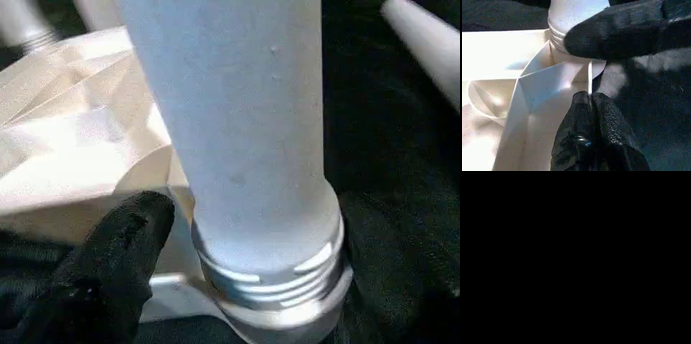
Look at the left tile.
(1) Estimate depth: the spot at pixel <338, 137>. Use cm. A rough figure will do.
Solution: Estimated at 23 cm.
(2) Where along the depth axis is the spot at pixel <379, 190>, counting from the camera? Use cm. A rough figure will do.
Solution: That's 18 cm.
(3) which one closer to camera, the spot at pixel <336, 162> or the spot at pixel <273, 274>?
Solution: The spot at pixel <273, 274> sits closer.
(4) What depth would a depth sensor at the camera report for the spot at pixel <434, 200>? Use cm. A rough figure will do.
Solution: Somewhere near 17 cm.
(5) Between the spot at pixel <379, 190> and the spot at pixel <434, 200>, what's the distance? Use cm. A rough figure will do.
Solution: My estimate is 3 cm.
(6) Which of the spot at pixel <448, 208> and the spot at pixel <268, 321> is the camera farther from?
Solution: That would be the spot at pixel <448, 208>.
